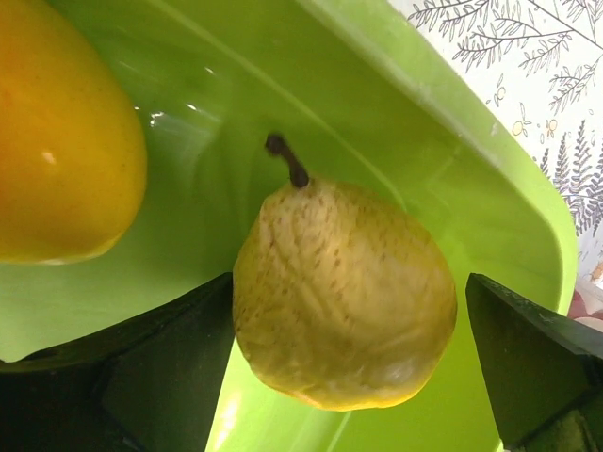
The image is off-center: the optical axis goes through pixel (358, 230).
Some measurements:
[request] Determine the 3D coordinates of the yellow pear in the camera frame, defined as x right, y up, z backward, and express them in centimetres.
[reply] -0.4, -1.6, -10.5
